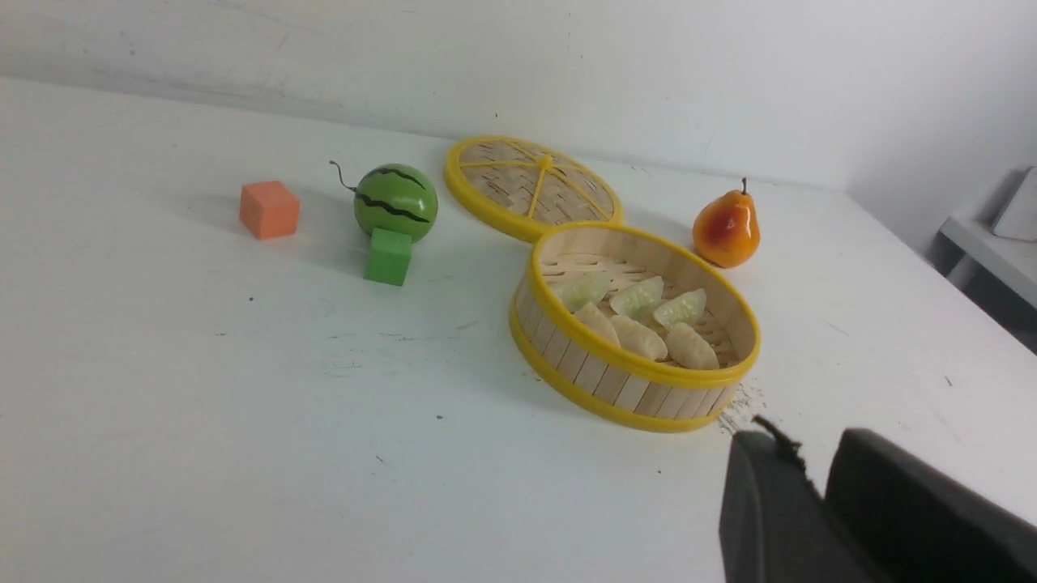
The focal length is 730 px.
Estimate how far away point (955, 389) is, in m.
0.858
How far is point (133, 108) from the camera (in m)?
0.760
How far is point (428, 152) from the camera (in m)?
0.899
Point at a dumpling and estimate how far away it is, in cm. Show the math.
Position in the image: (638, 338)
Opposite edges: (613, 326), (667, 354)
Size in pixels = sqrt((667 - 613)^2 + (354 - 326)^2) = 61 px
Physical size ≈ 5.1 cm
Distance from the camera = focal length * physical size / size in pixels = 730 * 5.1 / 61 = 61.0 cm
